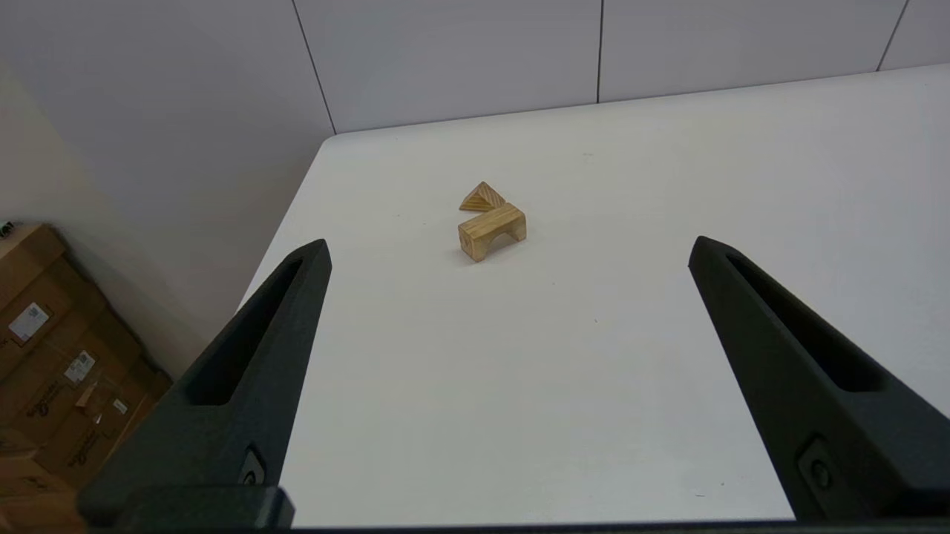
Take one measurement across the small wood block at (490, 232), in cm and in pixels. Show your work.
Actual span: about 6.7 cm
Endpoints: (461, 247), (524, 215)
Apparent span = sqrt((524 - 461)^2 + (247 - 215)^2) = 71 px
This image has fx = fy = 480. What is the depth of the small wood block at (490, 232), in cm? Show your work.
Depth = focal length * actual span / apparent span = 480 * 6.7 / 71 = 45.3 cm
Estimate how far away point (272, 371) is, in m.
0.09
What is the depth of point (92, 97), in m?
0.69
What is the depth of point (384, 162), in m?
0.64
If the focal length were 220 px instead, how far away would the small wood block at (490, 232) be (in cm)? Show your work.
Depth = focal length * actual span / apparent span = 220 * 6.7 / 71 = 20.8 cm
